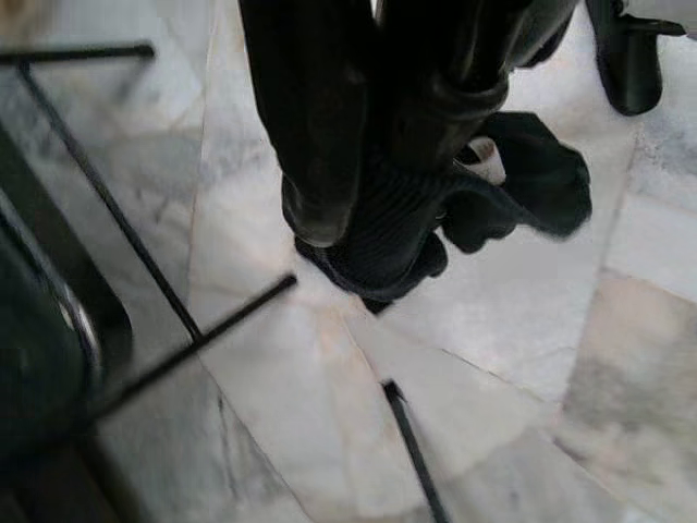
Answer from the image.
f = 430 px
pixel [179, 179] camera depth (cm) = 69
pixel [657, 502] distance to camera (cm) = 66
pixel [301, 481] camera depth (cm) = 73
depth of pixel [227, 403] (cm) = 73
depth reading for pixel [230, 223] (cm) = 69
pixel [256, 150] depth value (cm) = 66
